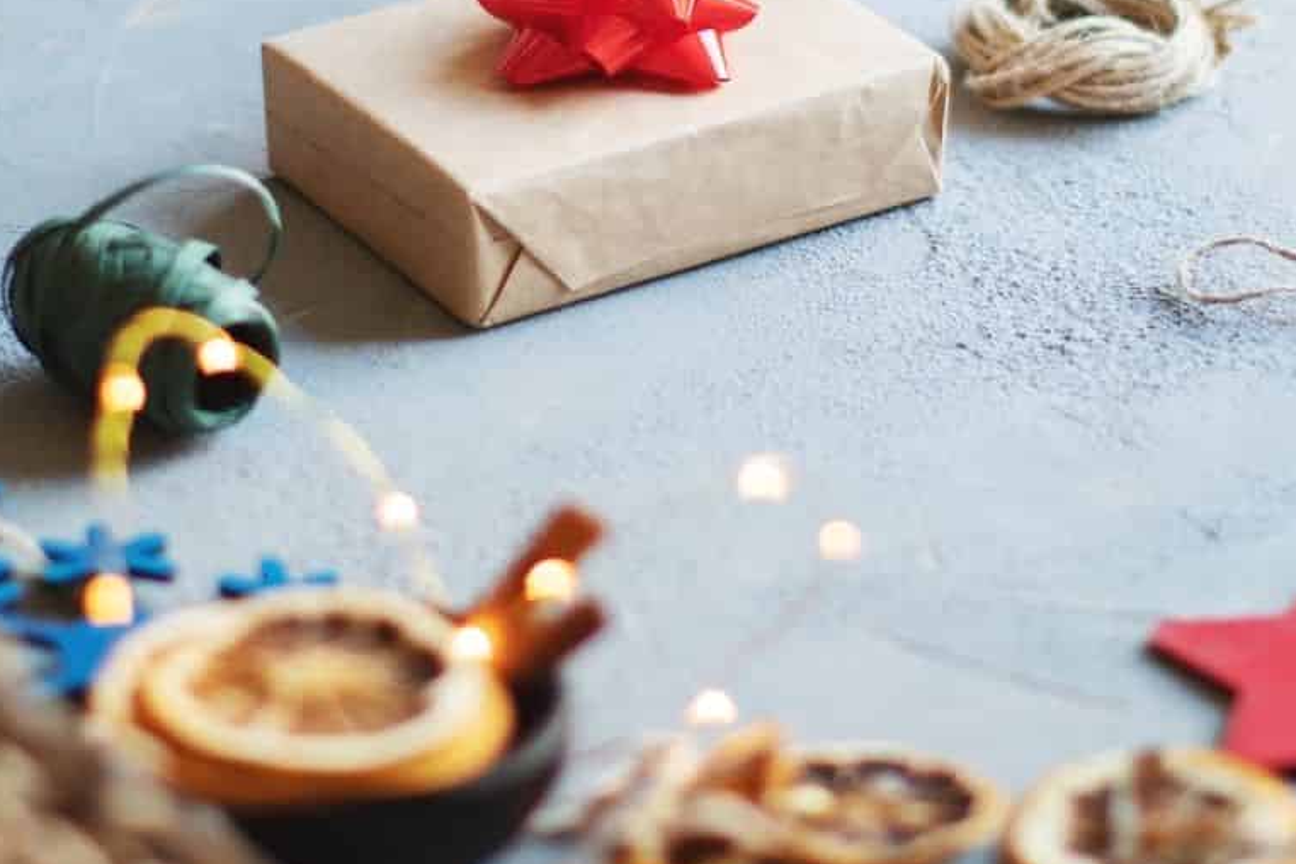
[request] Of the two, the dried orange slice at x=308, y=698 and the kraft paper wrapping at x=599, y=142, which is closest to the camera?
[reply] dried orange slice
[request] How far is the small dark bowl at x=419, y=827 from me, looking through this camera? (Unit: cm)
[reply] 71.3
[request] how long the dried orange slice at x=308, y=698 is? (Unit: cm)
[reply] 7.7
